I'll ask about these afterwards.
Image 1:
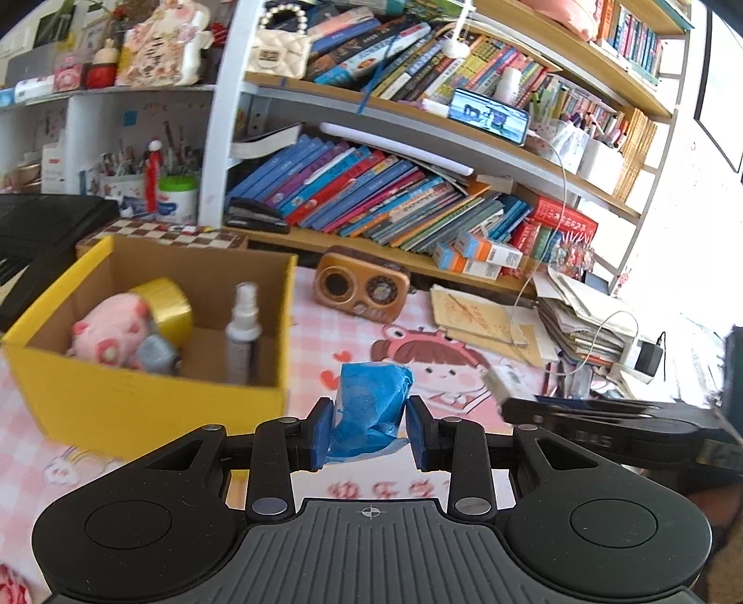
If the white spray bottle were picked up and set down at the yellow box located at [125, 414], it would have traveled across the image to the left.
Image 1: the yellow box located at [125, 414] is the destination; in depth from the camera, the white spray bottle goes closer
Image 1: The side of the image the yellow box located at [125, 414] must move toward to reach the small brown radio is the right.
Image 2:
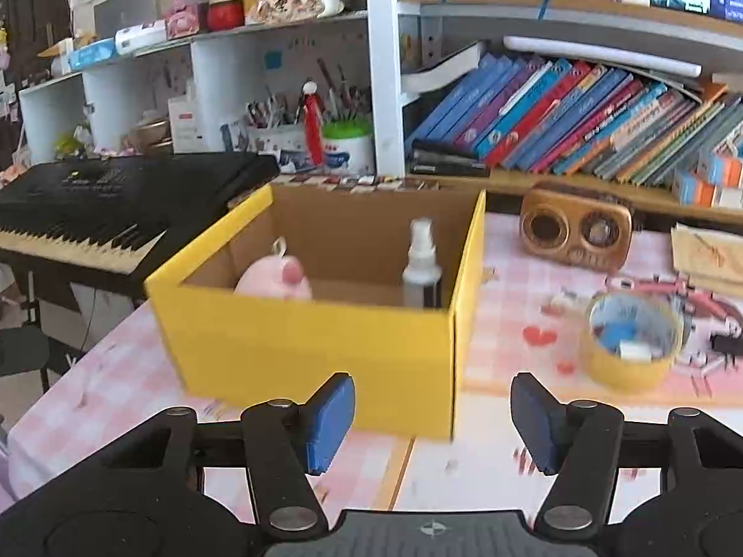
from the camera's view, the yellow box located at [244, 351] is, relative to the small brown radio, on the left.
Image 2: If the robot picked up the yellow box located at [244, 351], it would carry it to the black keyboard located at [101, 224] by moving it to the left in the frame.
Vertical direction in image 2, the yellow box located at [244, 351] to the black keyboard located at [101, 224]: up.
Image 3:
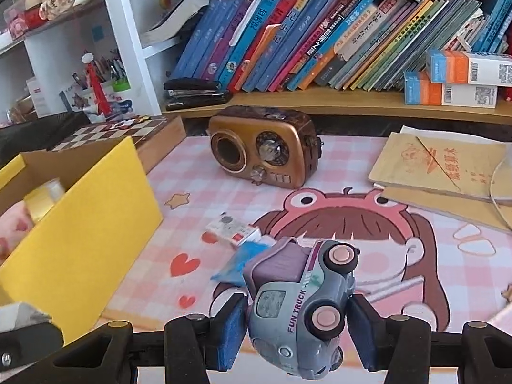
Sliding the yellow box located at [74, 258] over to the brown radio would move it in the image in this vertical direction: up.
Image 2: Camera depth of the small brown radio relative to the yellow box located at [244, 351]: farther.
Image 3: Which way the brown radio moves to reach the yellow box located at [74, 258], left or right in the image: left.
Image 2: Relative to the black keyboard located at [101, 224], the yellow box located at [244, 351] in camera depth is closer.
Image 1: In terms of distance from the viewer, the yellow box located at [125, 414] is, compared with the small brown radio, closer.
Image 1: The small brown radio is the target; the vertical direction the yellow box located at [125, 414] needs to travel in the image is up.
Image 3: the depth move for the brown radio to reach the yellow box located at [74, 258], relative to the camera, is closer
